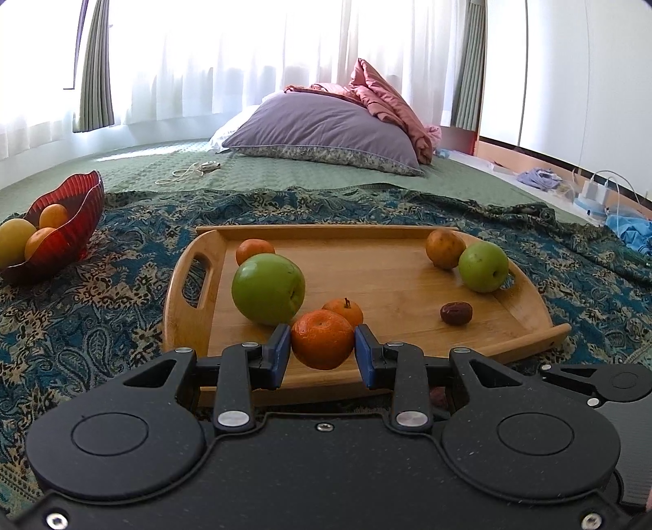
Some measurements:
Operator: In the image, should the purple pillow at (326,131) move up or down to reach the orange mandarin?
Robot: down
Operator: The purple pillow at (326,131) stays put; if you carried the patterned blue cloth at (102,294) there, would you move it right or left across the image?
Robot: right
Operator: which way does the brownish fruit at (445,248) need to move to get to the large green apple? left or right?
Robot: left
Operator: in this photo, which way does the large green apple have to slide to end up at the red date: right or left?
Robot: right
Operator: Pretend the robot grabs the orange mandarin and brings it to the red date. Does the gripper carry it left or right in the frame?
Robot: right
